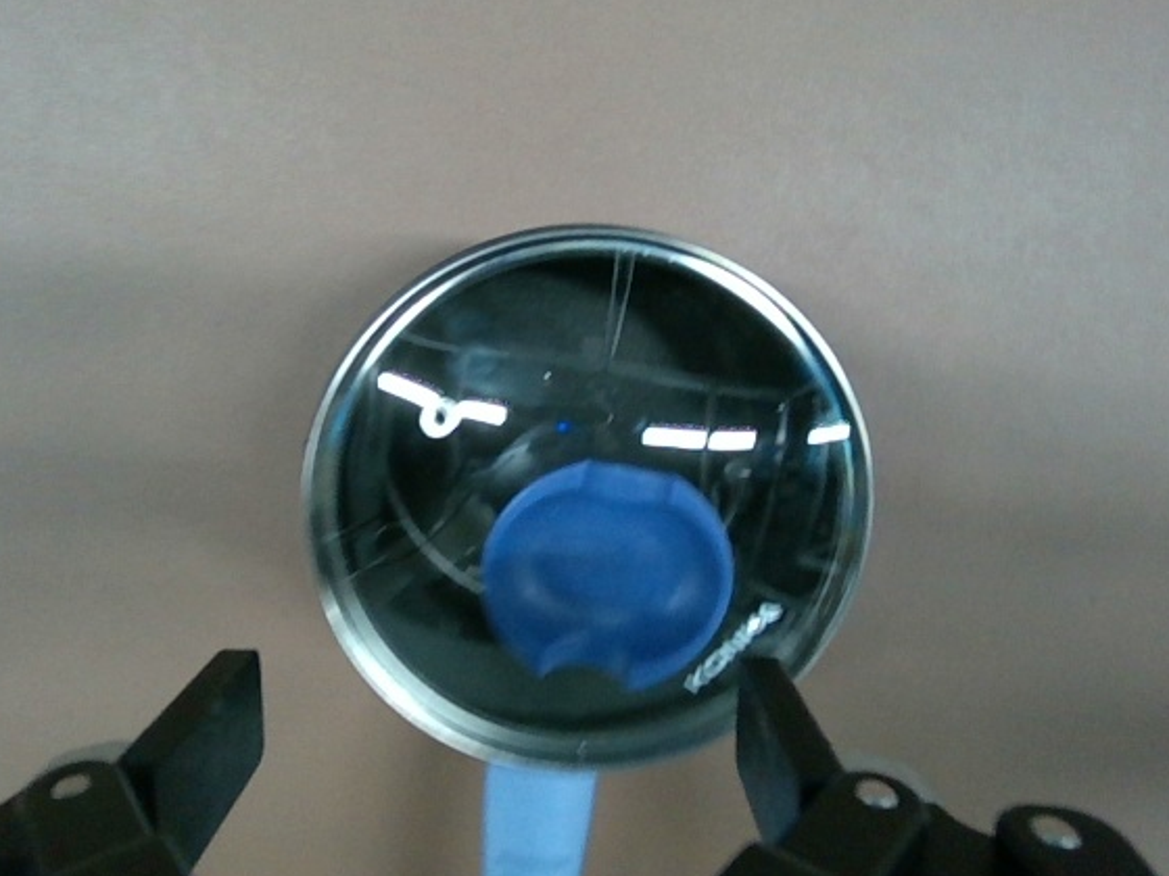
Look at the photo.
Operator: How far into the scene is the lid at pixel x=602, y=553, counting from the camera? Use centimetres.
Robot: About 19.2 centimetres
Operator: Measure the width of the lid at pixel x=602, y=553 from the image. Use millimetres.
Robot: About 178 millimetres
